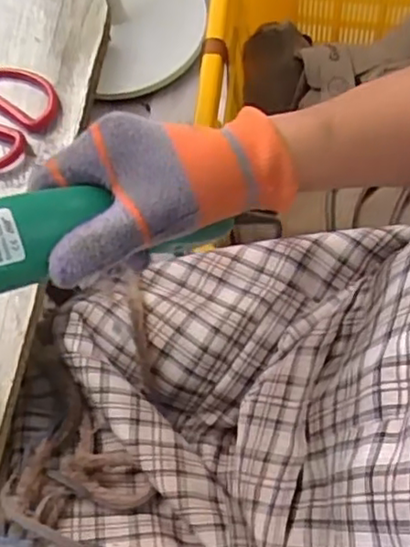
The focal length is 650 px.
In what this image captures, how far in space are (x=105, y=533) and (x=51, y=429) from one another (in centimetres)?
10.8

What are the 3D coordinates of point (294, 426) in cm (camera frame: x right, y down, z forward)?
(6.3, 10.7, 44.2)

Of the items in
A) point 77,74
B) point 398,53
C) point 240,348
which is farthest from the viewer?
point 398,53

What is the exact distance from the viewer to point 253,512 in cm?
42.7

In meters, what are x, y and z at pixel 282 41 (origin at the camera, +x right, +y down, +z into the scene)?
(0.102, -0.299, 0.851)

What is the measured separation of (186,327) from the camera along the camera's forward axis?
1.749 ft

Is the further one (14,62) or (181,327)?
(14,62)

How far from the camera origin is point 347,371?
1.179 feet

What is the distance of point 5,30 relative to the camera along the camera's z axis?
63.2 cm

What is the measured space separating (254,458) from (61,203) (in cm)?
22.8

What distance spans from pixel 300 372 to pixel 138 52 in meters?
0.924

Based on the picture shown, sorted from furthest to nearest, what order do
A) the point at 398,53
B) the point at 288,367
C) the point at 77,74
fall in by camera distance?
the point at 398,53 > the point at 77,74 > the point at 288,367

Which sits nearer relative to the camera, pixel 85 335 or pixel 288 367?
pixel 288 367

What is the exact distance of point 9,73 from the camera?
23.85 inches

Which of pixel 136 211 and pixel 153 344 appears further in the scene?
pixel 153 344

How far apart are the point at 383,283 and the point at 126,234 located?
0.153 meters

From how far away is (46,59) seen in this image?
0.613m

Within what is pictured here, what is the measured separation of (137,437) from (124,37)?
0.929 metres

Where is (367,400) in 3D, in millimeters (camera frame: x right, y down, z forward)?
(82, 64, 317)

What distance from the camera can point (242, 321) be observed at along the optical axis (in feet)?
1.714

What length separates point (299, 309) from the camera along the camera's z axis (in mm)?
522

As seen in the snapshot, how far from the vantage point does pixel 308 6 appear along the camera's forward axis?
913 mm

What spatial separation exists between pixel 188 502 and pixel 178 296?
17.5 cm
